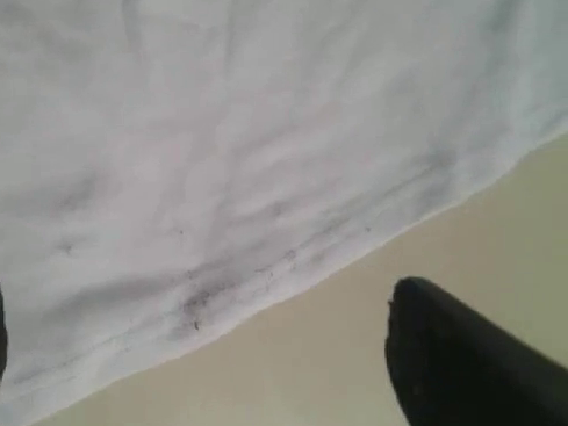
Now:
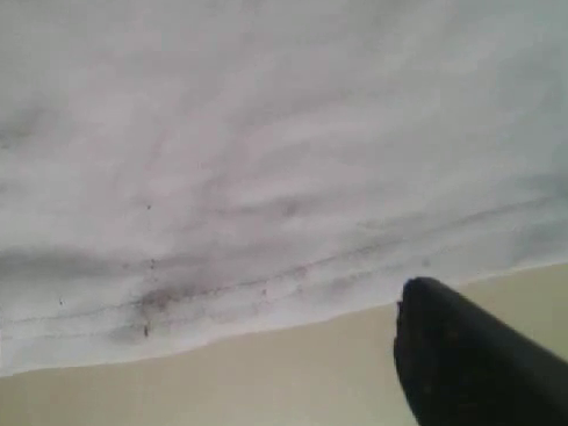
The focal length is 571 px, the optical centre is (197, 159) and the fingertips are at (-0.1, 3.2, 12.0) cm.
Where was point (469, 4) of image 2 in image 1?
[365, 47]
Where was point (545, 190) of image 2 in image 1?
[428, 164]
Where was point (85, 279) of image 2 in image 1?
[145, 298]
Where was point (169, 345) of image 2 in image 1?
[213, 331]
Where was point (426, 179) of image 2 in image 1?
[357, 171]
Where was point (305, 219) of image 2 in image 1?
[287, 216]
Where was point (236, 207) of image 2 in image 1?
[241, 218]
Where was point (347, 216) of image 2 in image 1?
[314, 208]
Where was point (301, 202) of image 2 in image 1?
[283, 204]
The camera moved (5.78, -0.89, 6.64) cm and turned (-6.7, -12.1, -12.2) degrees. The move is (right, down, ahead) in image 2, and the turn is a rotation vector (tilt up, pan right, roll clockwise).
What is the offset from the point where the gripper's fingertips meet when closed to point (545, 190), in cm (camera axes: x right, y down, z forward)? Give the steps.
Same point in image 1: (428, 164)
Lens distortion: small
Corrected for the turn = (428, 164) rotated by (6.7, 12.1, 12.2) degrees = (584, 163)
Parallax in x = 584 - 545 = 39 px
Pixels from centre = 584 - 197 = 387 px
Depth = (focal length * move right - pixels from centre * move ahead) / parallax = (571 * 5.78 - 387 * 6.64) / 39 = (3300.38 - 2569.68) / 39 = 730.7 / 39 = 18.7 cm
Right of the camera = (x - centre x) * depth / focal length = (545 - 197) * 18.7 / 571 = 11.4 cm
Down from the camera = (y - centre y) * depth / focal length = (190 - 159) * 18.7 / 571 = 1.0 cm
From the fingertips = (right, down, depth) - fingertips = (11.4, 1.0, 18.7) - (-0.1, 3.2, 12.0) = (11.5, -2.2, 6.7) cm
Between the fingers? no
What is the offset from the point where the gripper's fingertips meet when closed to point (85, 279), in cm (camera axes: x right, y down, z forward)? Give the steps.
Same point in image 1: (145, 298)
Lens distortion: small
Corrected for the turn = (145, 298) rotated by (6.7, 12.1, 12.2) degrees = (244, 228)
Parallax in x = 244 - 85 = 159 px
Pixels from centre = 244 - 197 = 47 px
Depth = (focal length * move right - pixels from centre * move ahead) / parallax = (571 * 5.78 - 47 * 6.64) / 159 = (3300.38 - 312.08) / 159 = 2988.3 / 159 = 18.8 cm
Right of the camera = (x - centre x) * depth / focal length = (85 - 197) * 18.8 / 571 = -3.7 cm
Down from the camera = (y - centre y) * depth / focal length = (279 - 159) * 18.8 / 571 = 4.0 cm
From the fingertips = (right, down, depth) - fingertips = (-3.7, 4.0, 18.8) - (-0.1, 3.2, 12.0) = (-3.6, 0.8, 6.8) cm
Between the fingers? no
